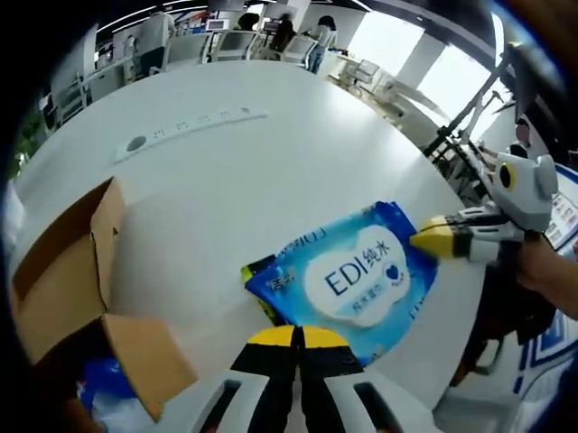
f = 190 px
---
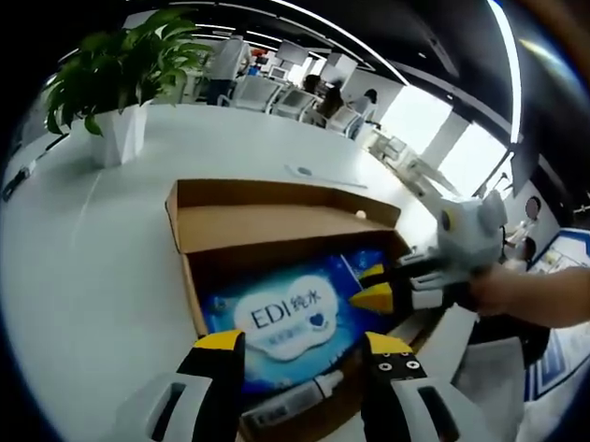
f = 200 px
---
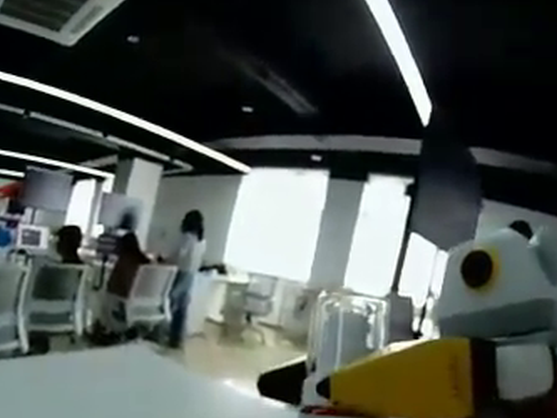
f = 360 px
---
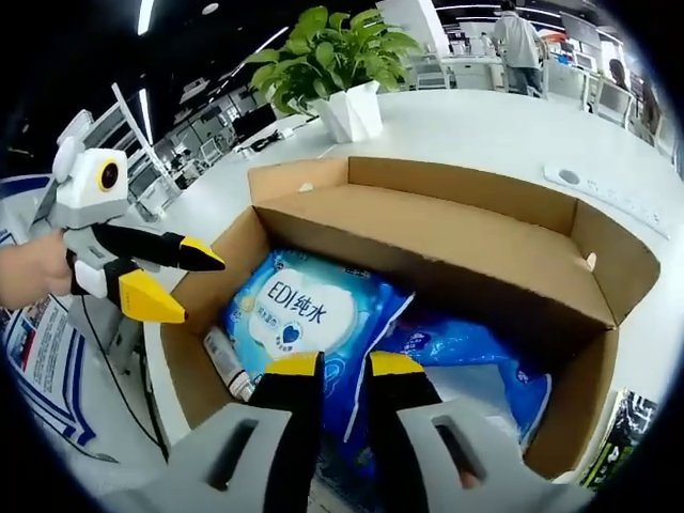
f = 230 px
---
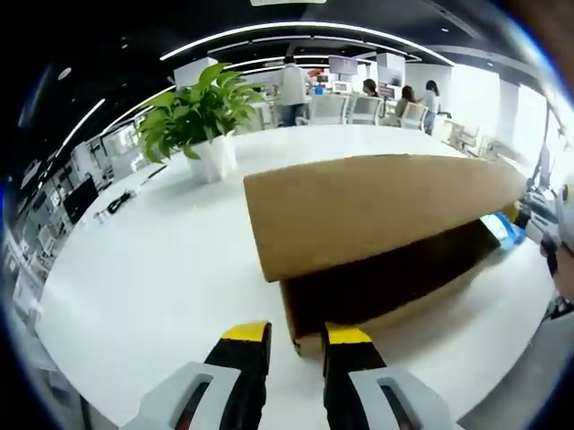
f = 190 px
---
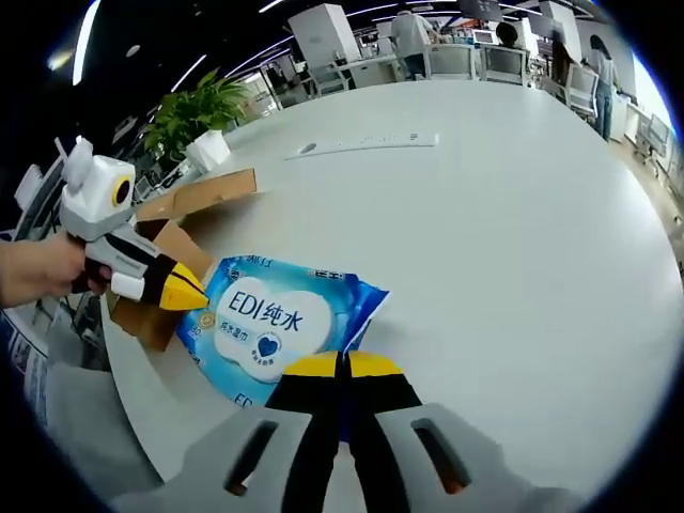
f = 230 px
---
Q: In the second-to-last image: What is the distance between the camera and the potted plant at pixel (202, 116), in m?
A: 0.352 meters.
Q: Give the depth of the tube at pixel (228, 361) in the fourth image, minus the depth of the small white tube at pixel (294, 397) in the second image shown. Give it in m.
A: 0.048 meters.
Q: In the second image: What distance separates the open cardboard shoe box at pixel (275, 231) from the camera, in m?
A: 0.198 meters.
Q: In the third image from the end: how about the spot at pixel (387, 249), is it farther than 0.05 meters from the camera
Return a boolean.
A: True
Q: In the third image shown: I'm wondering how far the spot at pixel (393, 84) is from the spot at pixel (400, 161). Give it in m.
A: 1.712 meters.
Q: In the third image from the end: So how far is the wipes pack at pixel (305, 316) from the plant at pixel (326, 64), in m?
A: 0.385 meters.
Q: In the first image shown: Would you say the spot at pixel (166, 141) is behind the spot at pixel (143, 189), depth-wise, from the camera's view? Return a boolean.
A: True
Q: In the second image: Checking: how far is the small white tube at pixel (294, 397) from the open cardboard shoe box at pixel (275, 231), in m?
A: 0.162 meters.
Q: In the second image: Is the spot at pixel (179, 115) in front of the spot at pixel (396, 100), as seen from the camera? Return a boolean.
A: True
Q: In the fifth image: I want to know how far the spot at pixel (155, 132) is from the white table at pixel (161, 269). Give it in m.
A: 0.338 meters.
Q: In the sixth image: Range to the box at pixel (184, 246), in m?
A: 0.239 meters.
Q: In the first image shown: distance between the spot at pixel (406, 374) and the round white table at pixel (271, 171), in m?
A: 0.316 meters.
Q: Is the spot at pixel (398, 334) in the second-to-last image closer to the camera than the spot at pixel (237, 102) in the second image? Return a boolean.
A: True
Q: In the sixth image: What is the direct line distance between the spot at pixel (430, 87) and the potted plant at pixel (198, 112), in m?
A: 0.740 meters.
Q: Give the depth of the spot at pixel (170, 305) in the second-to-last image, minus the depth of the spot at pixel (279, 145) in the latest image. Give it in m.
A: -0.283 meters.
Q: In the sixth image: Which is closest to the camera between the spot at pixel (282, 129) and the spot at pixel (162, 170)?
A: The spot at pixel (282, 129).
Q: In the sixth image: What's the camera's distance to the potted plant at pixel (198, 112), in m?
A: 0.489 meters.
